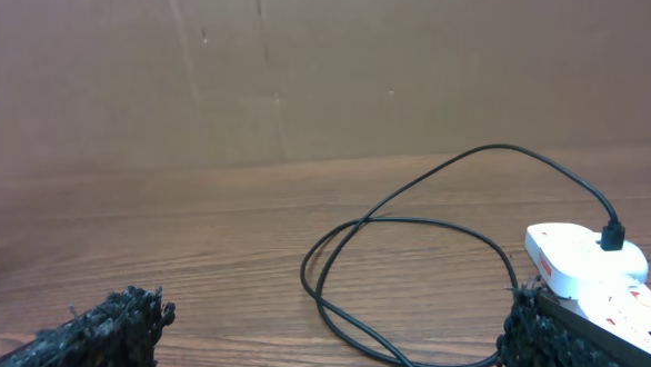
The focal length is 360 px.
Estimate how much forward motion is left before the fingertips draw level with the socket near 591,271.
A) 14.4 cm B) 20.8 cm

A)

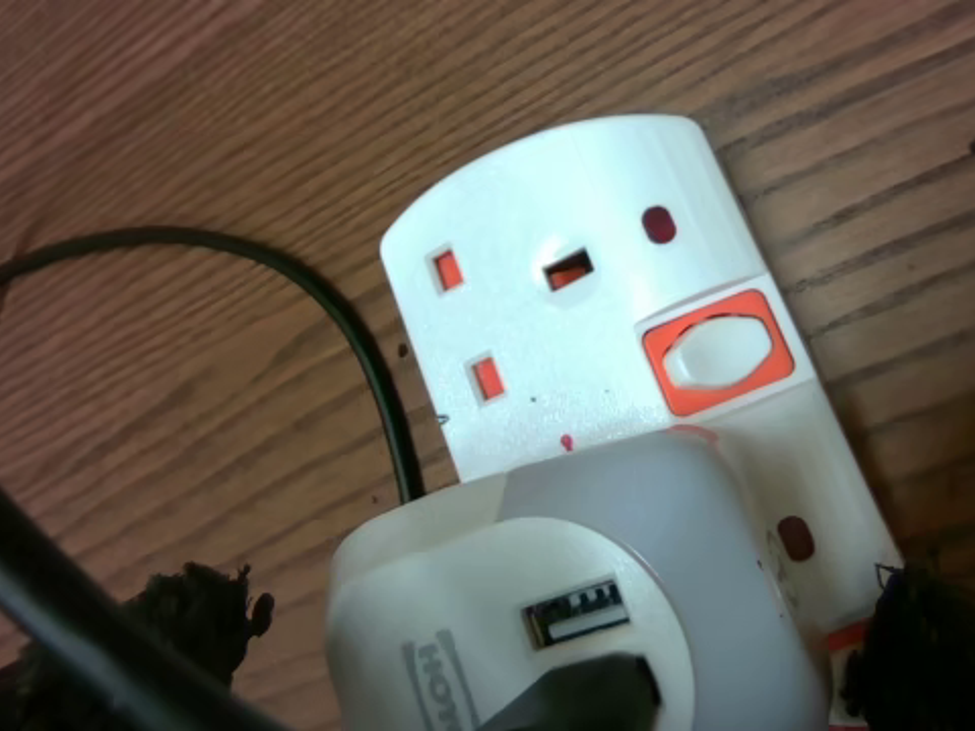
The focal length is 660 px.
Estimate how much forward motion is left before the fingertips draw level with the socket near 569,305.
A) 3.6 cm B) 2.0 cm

A)

